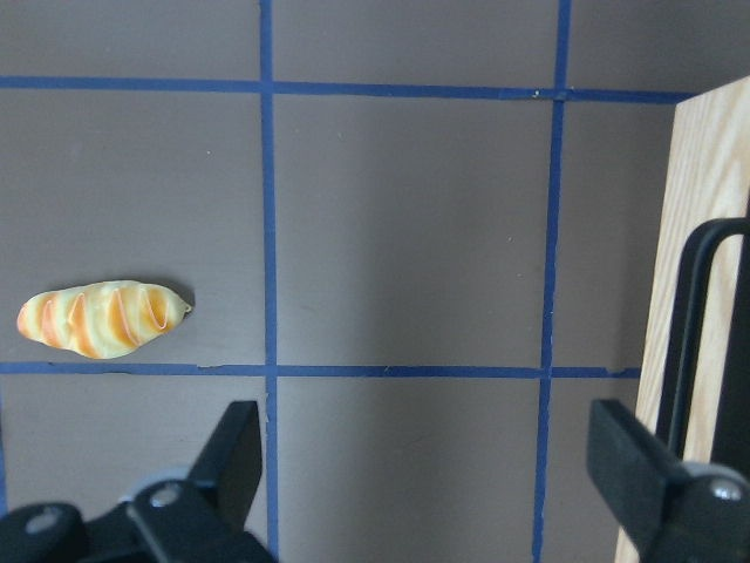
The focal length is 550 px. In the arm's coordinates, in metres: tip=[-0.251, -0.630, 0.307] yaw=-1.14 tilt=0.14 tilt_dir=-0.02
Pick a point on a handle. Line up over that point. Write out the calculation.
Handle: pixel (691, 340)
Spot straight below the gripper: (386, 295)
Gap right in the picture: about 0.124 m
Gap up in the picture: about 0.004 m
Picture right, in the arm's axes = (cos(yaw), sin(yaw)) = (cos(-1.14), sin(-1.14)) = (0.418, -0.909)
Picture up, in the arm's axes = (-sin(yaw), cos(yaw)) = (0.909, 0.418)
Move = gap right * picture right + gap up * picture up = 0.124 * (0.418, -0.909) + 0.004 * (0.909, 0.418) = (0.055, -0.111) m
Target = tip + move = (-0.251, -0.630) + (0.055, -0.111) = (-0.196, -0.741) m
Distance to move = sqrt(0.055^2 + (-0.111)^2) = 0.124 m
Lined up to begin with (within 0.02 m)? 0.124 >= 0.02, so no
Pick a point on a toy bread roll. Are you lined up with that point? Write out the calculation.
Toy bread roll: pixel (103, 320)
Spot straight below the gripper: (386, 295)
Gap right in the picture: about -0.219 m
Gap up in the picture: about -0.010 m
Picture right, in the arm's axes = (cos(yaw), sin(yaw)) = (cos(-1.14), sin(-1.14)) = (0.418, -0.909)
Picture up, in the arm's axes = (-sin(yaw), cos(yaw)) = (0.909, 0.418)
Move = gap right * picture right + gap up * picture up = -0.219 * (0.418, -0.909) + (-0.010) * (0.909, 0.418) = (-0.101, 0.195) m
Target = tip + move = (-0.251, -0.630) + (-0.101, 0.195) = (-0.352, -0.435) m
Distance to move = sqrt((-0.101)^2 + 0.195^2) = 0.220 m
Lined up (within 0.02 m)? 0.220 >= 0.02, so no
